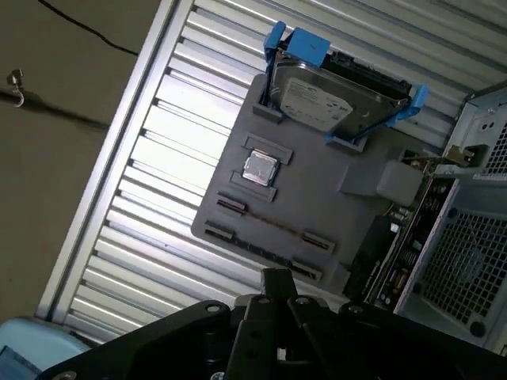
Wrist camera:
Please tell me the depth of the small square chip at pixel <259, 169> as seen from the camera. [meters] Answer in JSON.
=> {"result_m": 0.354}
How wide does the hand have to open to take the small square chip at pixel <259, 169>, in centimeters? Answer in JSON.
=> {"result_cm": 3.5}
